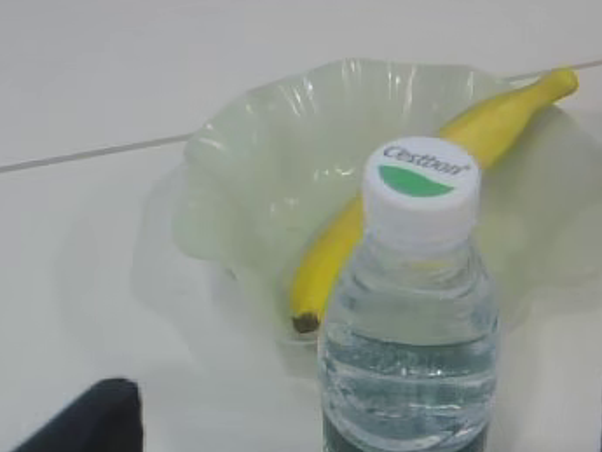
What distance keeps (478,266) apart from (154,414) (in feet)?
0.633

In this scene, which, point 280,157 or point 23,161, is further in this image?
point 23,161

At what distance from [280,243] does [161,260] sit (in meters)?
0.063

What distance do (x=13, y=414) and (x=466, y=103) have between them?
28.5 cm

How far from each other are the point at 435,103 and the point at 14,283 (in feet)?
0.817

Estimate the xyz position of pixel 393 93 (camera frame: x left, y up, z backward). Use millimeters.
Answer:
(-54, 78, -497)

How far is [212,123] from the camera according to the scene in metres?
0.453

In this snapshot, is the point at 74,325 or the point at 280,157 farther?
the point at 280,157

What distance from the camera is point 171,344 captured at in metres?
0.416

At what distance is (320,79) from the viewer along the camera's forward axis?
1.600 feet

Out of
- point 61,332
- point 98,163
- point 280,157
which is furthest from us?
point 98,163

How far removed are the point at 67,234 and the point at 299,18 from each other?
0.867 ft

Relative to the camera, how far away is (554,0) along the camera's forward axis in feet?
2.138

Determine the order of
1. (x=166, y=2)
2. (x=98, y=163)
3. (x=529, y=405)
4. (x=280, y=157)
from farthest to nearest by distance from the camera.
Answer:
1. (x=166, y=2)
2. (x=98, y=163)
3. (x=280, y=157)
4. (x=529, y=405)

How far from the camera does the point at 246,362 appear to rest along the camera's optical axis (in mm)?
406

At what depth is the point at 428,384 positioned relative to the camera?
25.6cm

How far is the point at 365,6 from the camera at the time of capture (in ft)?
2.149

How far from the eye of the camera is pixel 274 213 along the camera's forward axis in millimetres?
469

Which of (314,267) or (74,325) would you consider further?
(74,325)

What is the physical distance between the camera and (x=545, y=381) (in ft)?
1.283

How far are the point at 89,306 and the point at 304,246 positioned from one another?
0.112m

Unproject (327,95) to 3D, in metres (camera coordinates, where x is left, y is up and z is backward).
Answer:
(-0.015, 0.075, -0.488)

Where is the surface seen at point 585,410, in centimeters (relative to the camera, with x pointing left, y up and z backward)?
(-12.7, -8.2, -37.8)
